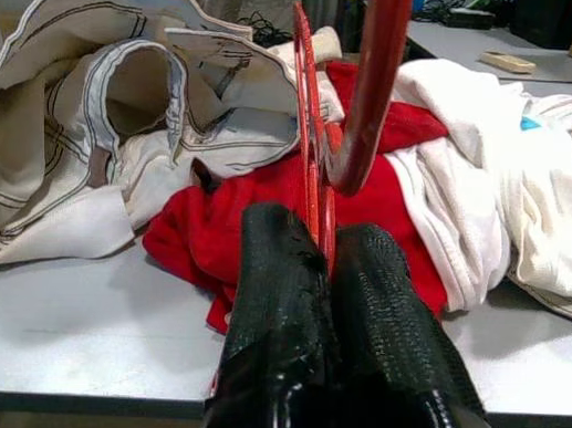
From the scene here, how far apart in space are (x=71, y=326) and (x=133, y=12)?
0.22 m

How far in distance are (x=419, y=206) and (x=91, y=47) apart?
285 millimetres

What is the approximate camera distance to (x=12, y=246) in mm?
306

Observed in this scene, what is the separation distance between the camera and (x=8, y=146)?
347 mm

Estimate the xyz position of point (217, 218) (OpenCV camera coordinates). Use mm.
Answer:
(-44, 3, 292)

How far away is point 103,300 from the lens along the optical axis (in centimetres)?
29.6

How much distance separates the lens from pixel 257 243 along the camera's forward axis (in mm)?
80

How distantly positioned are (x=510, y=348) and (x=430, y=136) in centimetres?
17.5

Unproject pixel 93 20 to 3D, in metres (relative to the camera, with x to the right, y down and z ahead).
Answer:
(-0.141, -0.142, 0.323)

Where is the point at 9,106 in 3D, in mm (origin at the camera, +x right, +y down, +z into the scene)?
(-215, -83, 346)

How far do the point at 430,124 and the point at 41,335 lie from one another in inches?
12.90

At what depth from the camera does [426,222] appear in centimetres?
29.7

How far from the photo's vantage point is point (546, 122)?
1.430ft

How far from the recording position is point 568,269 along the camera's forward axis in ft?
0.96

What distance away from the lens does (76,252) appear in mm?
322

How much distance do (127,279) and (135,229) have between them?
0.150 ft

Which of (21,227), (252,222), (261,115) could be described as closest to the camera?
(252,222)

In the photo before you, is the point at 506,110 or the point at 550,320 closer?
the point at 550,320

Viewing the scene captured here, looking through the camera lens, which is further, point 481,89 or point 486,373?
point 481,89

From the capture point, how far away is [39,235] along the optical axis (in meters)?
0.31

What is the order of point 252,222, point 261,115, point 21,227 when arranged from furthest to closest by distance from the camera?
point 261,115
point 21,227
point 252,222

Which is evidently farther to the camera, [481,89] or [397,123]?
[481,89]

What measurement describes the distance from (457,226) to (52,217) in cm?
27.9
